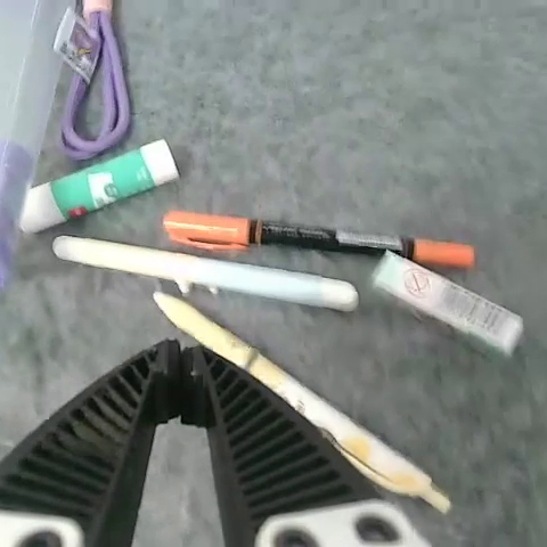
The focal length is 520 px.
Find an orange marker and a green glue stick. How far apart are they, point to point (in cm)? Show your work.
Orange marker: at (316, 236), depth ≈ 22.8 cm
Green glue stick: at (100, 186), depth ≈ 24.5 cm
Gap across the image ≈ 10.2 cm
Depth gap = 24.5 - 22.8 = 1.7 cm
Distance = √(gap across the image² + depth gap²) = √(10.2² + 1.7²) = 10.3 cm
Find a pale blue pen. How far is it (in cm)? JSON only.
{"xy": [204, 275], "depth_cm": 22.9}
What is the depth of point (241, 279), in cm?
22.6
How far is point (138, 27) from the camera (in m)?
0.299
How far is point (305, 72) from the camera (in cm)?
27.0
